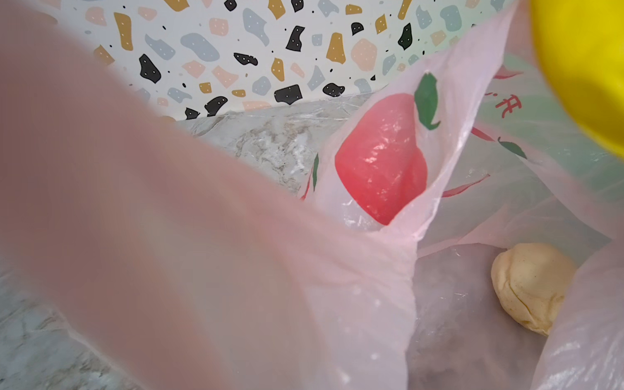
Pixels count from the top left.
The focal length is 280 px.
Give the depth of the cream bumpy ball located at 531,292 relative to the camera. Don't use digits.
Twenty-two centimetres.

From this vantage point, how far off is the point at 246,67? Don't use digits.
Fifty-eight centimetres.

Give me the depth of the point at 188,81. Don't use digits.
Fifty-seven centimetres.

